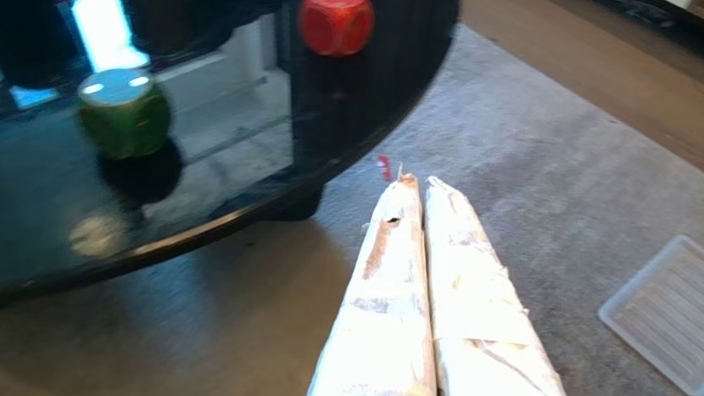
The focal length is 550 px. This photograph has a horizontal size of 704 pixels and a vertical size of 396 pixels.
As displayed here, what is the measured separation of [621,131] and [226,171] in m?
1.025

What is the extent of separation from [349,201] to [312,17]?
0.516m

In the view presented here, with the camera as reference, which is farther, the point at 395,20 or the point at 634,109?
the point at 634,109

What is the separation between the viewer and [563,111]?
1205mm

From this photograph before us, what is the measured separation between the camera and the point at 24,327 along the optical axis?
784mm

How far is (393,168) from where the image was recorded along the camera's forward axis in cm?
103.3

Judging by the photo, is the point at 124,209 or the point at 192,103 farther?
the point at 192,103

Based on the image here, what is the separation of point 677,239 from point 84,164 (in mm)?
973

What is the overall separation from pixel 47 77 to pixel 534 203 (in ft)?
2.656

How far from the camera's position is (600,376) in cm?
78.4

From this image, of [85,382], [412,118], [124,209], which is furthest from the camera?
[412,118]

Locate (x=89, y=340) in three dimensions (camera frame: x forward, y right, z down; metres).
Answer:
(0.776, -0.372, 0.203)

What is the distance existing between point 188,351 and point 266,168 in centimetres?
46.1

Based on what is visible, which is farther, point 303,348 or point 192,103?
point 303,348

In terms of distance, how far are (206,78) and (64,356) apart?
50.1 centimetres

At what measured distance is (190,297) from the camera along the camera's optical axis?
83.4 centimetres

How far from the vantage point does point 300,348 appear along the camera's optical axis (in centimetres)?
78.6

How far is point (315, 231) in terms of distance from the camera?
93.3cm

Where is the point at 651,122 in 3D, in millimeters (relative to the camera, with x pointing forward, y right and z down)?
(1208, 671, -169)

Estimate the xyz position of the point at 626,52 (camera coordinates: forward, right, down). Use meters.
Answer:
(1.397, 0.705, -0.372)

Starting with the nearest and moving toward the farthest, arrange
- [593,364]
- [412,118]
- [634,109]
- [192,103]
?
[192,103]
[593,364]
[412,118]
[634,109]

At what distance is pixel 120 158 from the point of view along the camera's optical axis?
1.326ft

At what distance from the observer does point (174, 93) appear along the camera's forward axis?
47.4 centimetres
